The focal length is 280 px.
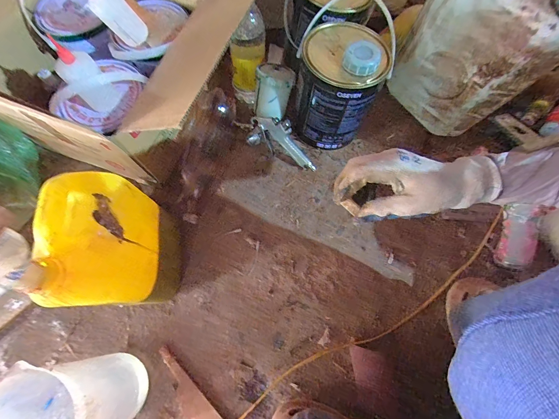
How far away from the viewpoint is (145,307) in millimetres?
562

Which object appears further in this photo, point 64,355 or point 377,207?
point 64,355

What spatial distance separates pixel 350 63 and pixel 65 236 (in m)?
0.529

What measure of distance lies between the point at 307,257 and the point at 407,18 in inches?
29.74

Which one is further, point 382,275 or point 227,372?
point 382,275

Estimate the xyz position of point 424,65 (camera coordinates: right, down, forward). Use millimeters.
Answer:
(305, -303, 583)

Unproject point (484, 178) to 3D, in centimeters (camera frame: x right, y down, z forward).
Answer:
(21.3, -3.3, 28.8)

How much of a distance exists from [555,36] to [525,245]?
357 mm

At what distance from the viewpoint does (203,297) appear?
571 millimetres

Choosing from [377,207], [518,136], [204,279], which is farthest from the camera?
[518,136]

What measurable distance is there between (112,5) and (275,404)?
751 mm

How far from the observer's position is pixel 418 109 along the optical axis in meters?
0.668

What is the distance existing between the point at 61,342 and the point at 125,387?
21.0 centimetres

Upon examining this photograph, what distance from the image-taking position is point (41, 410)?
430 millimetres

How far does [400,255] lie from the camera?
60.0 centimetres

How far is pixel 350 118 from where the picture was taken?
58.3 cm

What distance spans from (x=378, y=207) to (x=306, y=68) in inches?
13.48

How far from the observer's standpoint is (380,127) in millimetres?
735

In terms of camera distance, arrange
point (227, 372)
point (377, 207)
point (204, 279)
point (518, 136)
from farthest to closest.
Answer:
point (518, 136) > point (204, 279) > point (227, 372) > point (377, 207)

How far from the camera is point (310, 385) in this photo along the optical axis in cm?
51.8

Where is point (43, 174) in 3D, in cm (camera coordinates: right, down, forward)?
(-56.6, -8.3, 66.5)

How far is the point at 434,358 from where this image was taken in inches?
20.71

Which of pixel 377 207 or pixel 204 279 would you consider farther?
pixel 204 279
